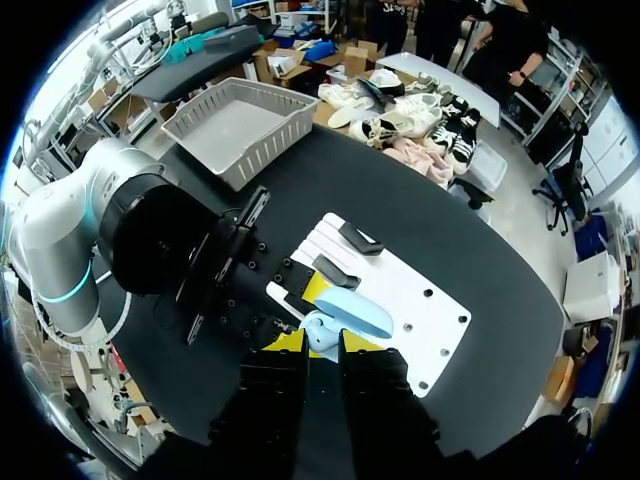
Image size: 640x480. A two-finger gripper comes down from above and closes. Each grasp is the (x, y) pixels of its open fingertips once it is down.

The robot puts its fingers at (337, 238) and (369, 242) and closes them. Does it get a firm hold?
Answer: No

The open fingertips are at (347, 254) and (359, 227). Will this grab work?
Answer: Yes

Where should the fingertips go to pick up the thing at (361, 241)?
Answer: [[350, 254], [367, 232]]

